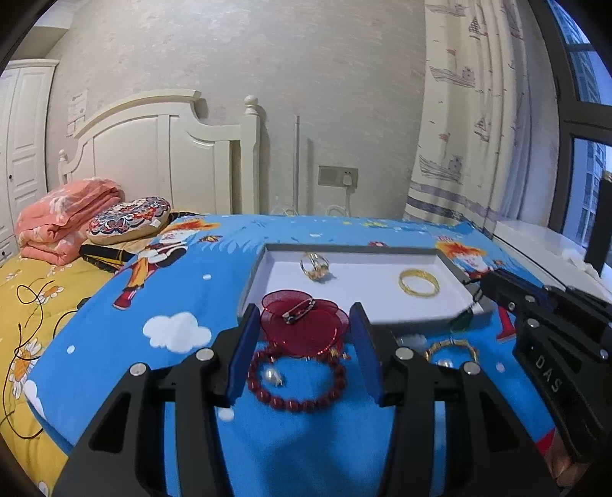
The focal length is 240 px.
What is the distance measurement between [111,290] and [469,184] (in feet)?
3.11

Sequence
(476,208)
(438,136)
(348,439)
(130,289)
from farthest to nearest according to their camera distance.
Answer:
(438,136)
(476,208)
(130,289)
(348,439)

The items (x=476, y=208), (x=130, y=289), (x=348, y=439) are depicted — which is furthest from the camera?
(x=476, y=208)

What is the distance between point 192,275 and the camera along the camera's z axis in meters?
0.33

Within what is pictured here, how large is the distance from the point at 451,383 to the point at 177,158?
120.0 centimetres

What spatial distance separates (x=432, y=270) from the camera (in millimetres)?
352

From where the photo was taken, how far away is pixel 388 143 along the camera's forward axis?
93.7cm

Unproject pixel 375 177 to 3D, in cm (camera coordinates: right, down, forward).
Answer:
(31.7, -33.9, 100.5)

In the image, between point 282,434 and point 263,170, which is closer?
point 282,434

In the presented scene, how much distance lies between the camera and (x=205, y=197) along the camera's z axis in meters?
1.02

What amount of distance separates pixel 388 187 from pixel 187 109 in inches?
39.47

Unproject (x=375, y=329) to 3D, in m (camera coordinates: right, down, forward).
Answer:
(0.030, 0.033, 0.094)

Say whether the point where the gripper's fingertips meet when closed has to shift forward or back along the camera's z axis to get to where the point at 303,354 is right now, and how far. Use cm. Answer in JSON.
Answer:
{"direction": "back", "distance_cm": 2.2}

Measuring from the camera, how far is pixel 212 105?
2.878 feet

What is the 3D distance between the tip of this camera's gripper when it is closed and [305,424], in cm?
9.4

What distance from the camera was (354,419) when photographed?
145 mm

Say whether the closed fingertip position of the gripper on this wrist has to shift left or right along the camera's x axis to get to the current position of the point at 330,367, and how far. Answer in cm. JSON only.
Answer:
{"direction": "right", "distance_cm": 2.3}

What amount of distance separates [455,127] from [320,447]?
2.953 feet

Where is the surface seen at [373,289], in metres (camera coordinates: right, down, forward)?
(0.091, 0.050, 0.306)

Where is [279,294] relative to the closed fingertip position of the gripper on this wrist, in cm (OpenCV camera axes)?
(-1.4, -1.1, 0.0)

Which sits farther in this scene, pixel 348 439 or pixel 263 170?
pixel 263 170

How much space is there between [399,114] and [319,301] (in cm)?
107.6

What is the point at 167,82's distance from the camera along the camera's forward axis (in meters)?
0.81

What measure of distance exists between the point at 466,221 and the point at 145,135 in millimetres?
1424

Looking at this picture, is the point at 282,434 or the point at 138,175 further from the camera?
the point at 138,175

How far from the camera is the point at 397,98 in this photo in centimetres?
84.3

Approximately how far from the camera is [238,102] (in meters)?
0.88
